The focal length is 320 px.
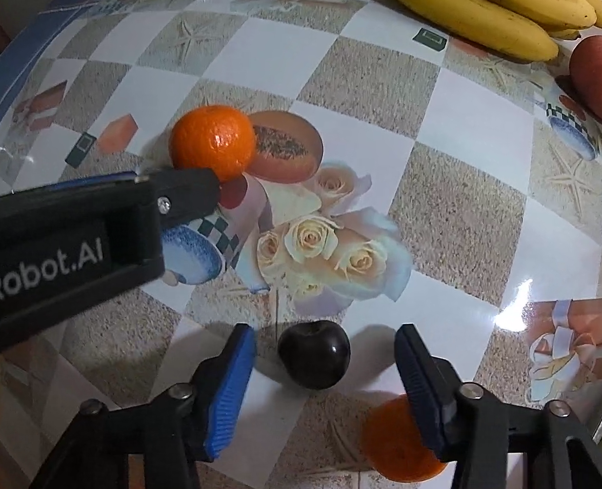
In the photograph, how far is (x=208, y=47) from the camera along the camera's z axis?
0.175 metres

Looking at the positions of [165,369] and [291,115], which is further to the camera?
[291,115]

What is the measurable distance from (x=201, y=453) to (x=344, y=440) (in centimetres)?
7.7

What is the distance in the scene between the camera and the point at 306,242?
5.47 inches

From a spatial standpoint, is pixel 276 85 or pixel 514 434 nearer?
pixel 514 434

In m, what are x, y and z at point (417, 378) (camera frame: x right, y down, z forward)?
(0.036, 0.042, 0.087)

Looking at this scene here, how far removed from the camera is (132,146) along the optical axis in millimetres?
163

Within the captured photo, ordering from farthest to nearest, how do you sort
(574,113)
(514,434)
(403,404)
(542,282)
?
(574,113) > (542,282) > (403,404) > (514,434)

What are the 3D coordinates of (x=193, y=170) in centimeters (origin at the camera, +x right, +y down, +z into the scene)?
(-4.1, -2.8, 11.2)

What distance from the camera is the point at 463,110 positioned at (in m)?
0.147

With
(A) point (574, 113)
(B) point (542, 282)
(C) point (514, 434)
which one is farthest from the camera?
(A) point (574, 113)

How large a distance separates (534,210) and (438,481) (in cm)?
14.4

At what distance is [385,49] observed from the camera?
0.162m

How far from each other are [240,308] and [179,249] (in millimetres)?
42

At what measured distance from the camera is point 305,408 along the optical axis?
12.1 cm

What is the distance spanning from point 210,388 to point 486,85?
8.26 inches

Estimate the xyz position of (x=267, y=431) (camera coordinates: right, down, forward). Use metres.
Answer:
(-0.016, 0.081, 0.120)

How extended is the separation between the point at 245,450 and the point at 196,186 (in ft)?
0.374

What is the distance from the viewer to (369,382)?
0.122 m

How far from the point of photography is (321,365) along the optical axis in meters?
0.107

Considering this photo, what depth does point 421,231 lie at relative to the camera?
0.135m

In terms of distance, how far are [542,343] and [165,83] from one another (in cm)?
26.3
